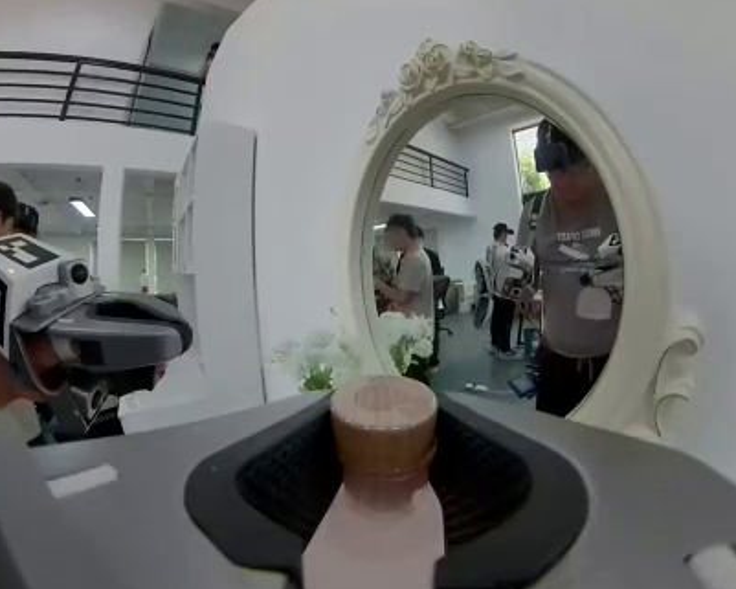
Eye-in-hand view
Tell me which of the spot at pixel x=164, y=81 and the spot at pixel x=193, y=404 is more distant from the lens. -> The spot at pixel x=164, y=81.
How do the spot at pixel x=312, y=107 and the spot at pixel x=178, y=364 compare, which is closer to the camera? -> The spot at pixel x=312, y=107.
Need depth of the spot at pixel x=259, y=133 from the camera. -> 44.3 in.
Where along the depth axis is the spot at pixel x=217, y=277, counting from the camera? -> 44.9 in.
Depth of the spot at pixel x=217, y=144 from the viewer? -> 42.3 in.
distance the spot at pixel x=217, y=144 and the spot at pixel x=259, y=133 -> 8.0 in.
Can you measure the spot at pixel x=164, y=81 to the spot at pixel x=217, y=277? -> 149.6 in.
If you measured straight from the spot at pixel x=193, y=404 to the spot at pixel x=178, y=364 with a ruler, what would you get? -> 20.3 in.
